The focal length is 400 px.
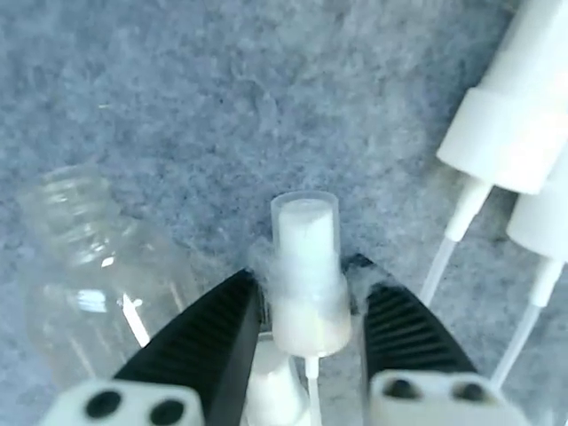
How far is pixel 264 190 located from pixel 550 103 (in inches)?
2.53

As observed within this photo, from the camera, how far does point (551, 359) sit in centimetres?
12.5

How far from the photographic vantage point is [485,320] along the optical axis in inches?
4.72

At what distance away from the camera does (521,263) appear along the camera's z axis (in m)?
0.110

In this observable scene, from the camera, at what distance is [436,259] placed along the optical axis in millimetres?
111

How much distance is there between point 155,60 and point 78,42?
1.8 cm

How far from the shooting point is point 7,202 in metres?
0.112

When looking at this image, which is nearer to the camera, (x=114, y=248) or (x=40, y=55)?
(x=40, y=55)

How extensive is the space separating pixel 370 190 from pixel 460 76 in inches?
1.29

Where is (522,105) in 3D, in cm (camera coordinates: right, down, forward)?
(4.4, -2.0, 7.4)

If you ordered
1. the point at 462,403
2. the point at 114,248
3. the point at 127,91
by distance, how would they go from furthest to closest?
the point at 114,248
the point at 127,91
the point at 462,403

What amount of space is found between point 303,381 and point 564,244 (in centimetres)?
8.8

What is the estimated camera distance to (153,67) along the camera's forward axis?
93 mm

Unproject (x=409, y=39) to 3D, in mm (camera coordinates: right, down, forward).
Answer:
(27, -37, 86)

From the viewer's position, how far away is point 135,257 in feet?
0.385

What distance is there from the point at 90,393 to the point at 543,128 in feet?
0.324

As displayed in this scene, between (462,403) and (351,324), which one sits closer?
(462,403)

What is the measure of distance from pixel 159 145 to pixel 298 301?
0.178ft

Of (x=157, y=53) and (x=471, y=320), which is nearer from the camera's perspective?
(x=157, y=53)

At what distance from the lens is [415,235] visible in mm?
108

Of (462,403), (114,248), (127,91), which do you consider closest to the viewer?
(462,403)

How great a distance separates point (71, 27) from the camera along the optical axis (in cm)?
9.0

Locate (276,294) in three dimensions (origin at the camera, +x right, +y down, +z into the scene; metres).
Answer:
(-0.002, 0.023, 0.112)
